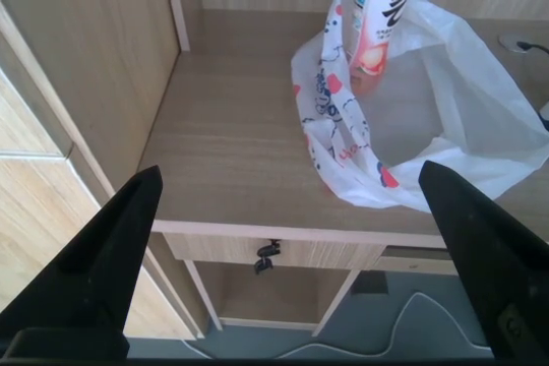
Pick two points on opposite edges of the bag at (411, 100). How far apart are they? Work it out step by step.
Real size ≈ 26.3 cm
Edge pixels: (316, 168), (487, 48)
Size in pixels = √((487 - 316)² + (168 - 48)²) = 209 px
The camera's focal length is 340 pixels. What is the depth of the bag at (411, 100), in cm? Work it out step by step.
Distance = focal length × real size / size in pixels = 340 × 26.3 / 209 = 42.8 cm
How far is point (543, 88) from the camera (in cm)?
52.5
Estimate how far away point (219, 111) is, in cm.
46.9
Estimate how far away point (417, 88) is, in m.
0.484
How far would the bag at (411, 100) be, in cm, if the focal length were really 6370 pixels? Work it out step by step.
Distance = focal length × real size / size in pixels = 6370 × 26.3 / 209 = 801.6 cm
